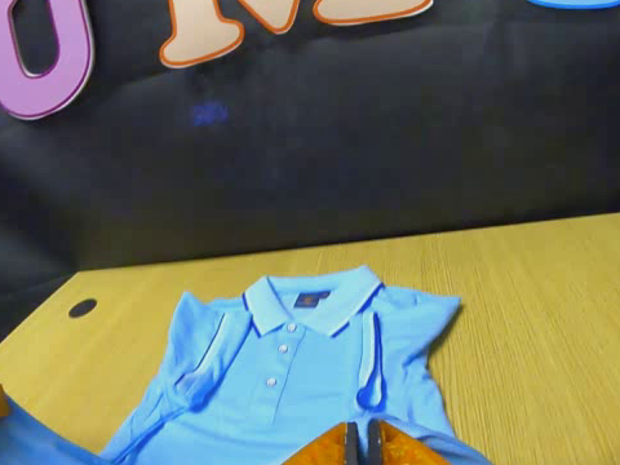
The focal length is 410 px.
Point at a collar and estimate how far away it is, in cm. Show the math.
Location: (355, 283)
Opposite edges: (249, 311), (370, 298)
Span in pixels = sqrt((370 - 249)^2 + (311 - 298)^2) = 122 px
Physical span ≈ 14.4 cm
Depth = focal length * physical span / span in pixels = 410 * 14.4 / 122 = 48.4 cm
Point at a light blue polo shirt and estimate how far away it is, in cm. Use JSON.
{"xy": [292, 358], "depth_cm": 39.5}
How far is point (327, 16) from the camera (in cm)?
42.3
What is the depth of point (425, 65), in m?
0.46
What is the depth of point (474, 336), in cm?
38.6
